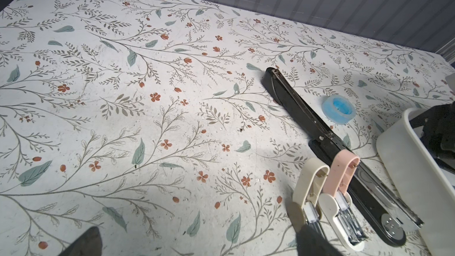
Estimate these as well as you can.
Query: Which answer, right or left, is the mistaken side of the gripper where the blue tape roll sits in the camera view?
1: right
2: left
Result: 2
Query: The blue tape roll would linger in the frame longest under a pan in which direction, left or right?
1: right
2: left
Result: 1
